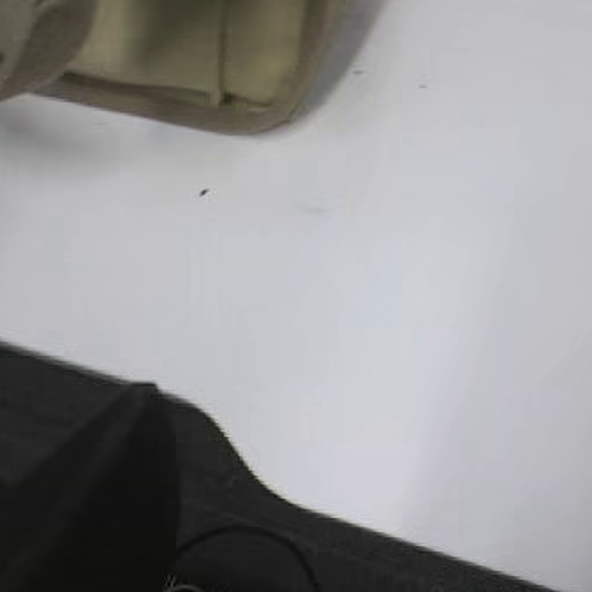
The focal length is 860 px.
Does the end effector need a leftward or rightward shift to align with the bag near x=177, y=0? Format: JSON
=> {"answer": "left"}
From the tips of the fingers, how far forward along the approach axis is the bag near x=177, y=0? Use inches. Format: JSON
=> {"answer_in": 10.1}
